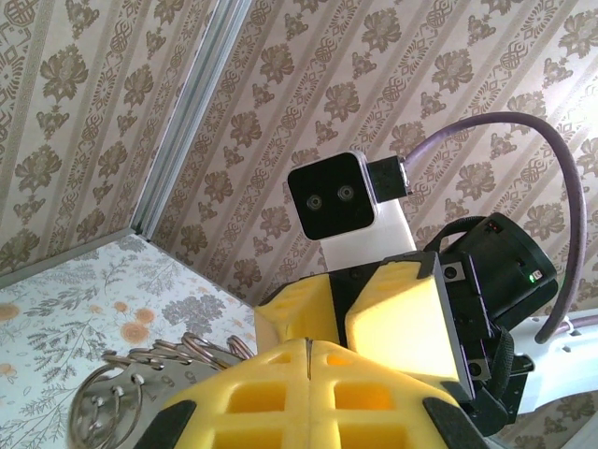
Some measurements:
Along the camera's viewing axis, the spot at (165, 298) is 63 cm out.
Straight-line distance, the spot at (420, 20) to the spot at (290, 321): 65 cm.
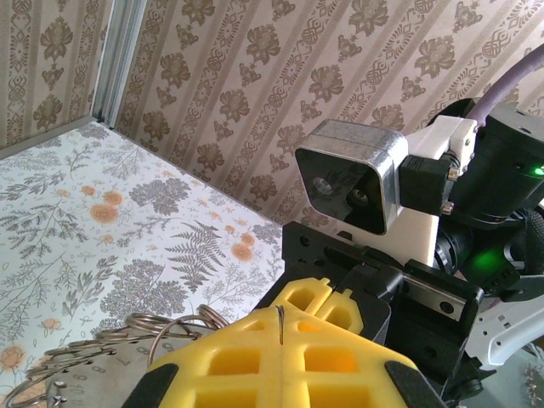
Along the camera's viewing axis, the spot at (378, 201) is 13 cm out.
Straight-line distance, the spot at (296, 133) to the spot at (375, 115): 16 cm.
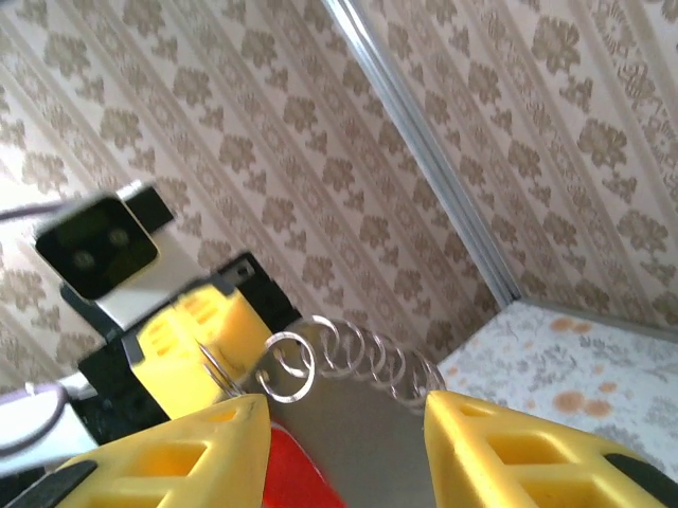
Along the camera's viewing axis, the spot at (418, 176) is 86 cm out.
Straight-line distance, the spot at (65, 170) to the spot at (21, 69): 17 cm.
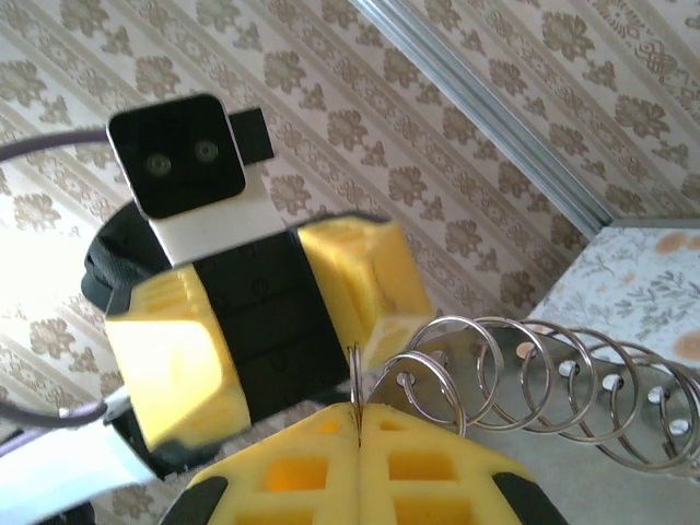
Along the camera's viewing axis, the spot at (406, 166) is 72 cm out.
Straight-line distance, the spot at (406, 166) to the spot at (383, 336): 64 cm.
